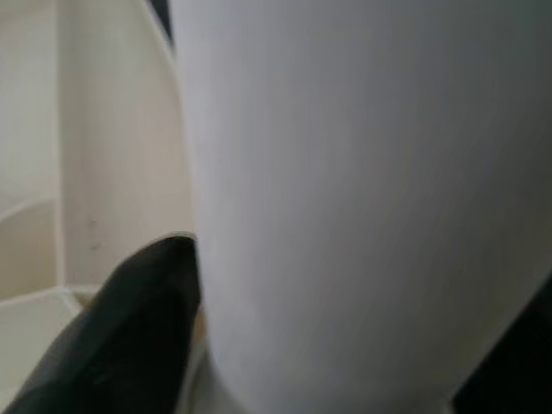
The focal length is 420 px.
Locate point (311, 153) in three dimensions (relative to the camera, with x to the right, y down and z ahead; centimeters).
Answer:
(0.6, -0.8, 6.3)

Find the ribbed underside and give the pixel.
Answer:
[21, 180]

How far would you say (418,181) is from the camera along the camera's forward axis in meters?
0.063

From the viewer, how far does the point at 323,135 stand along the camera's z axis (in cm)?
6.2

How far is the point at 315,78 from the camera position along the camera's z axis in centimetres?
6.1

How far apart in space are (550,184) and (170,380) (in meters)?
0.070

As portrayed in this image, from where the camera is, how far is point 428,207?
0.062m

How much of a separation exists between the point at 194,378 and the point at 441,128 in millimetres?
62

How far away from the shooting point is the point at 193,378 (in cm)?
7.6

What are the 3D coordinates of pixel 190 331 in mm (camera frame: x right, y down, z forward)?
(-15, 23, 75)

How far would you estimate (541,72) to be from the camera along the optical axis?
0.060 m

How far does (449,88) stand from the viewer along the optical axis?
7.2 centimetres

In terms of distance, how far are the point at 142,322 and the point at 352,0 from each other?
5.6 centimetres

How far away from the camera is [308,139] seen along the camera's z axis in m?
0.063
